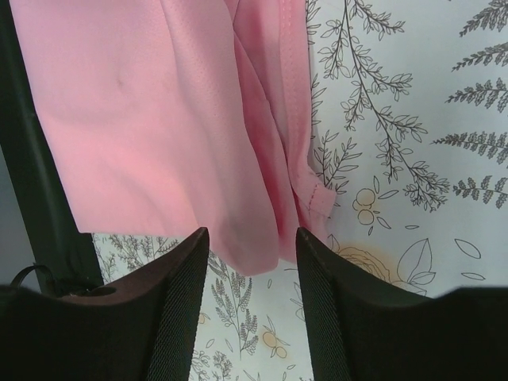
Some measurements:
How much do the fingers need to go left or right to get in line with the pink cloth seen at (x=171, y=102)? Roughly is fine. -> 0.04m left
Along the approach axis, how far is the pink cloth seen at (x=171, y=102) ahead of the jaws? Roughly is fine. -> 0.06m
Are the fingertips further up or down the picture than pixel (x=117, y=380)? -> up
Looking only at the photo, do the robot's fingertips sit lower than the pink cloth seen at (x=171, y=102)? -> yes
